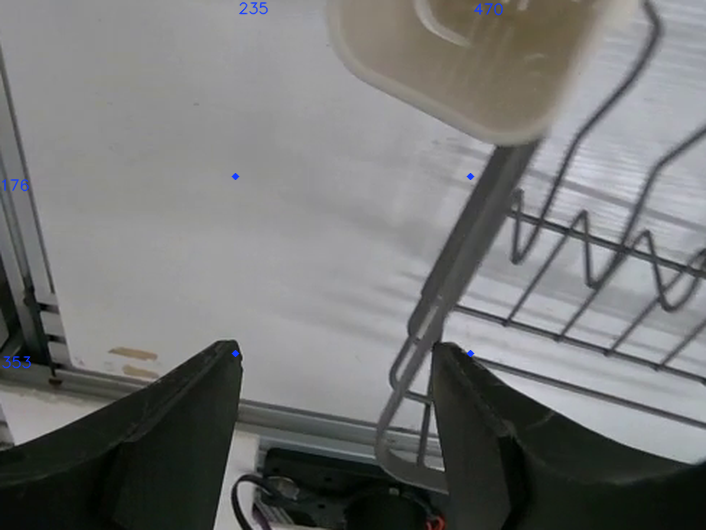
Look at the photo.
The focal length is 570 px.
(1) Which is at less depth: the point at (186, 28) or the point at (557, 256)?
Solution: The point at (186, 28).
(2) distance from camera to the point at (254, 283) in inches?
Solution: 12.5 in.
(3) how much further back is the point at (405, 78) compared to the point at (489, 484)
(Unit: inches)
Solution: 1.0 in.
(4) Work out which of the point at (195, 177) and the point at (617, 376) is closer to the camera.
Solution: The point at (195, 177).
